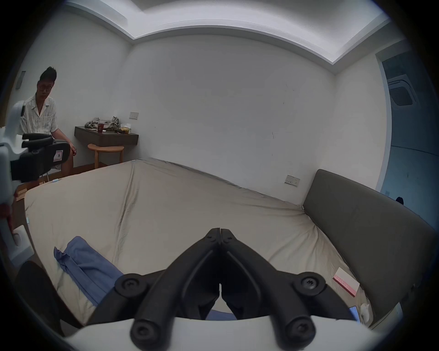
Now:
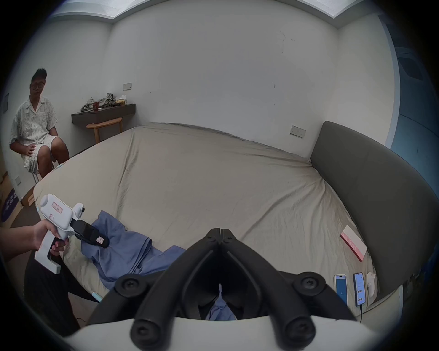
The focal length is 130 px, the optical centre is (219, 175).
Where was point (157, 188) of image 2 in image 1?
[160, 237]
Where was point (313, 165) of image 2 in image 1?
[306, 211]
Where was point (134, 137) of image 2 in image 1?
[134, 171]
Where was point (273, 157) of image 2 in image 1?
[268, 206]
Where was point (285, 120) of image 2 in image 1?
[280, 169]
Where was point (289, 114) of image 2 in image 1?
[285, 163]
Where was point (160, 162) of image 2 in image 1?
[161, 207]
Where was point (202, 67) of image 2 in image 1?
[207, 112]
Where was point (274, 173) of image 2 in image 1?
[270, 224]
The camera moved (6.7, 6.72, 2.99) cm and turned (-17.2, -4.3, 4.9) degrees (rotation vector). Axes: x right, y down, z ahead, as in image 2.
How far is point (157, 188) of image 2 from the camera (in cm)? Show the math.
Same point in image 1: (160, 237)
Lens distortion: too large to triangulate
Estimated depth ≈ 50.2 cm
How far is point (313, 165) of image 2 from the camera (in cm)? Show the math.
Same point in image 1: (306, 211)
Lens distortion: too large to triangulate
Estimated depth ≈ 115.2 cm
